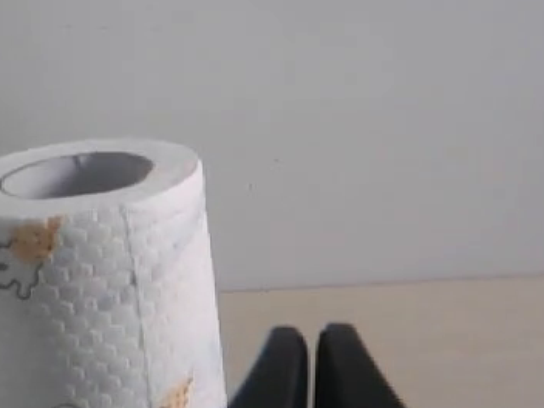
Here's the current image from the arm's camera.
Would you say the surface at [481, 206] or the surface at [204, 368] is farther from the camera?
the surface at [481, 206]
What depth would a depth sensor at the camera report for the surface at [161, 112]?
647 millimetres
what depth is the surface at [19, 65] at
634 millimetres
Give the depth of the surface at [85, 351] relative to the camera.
235 millimetres
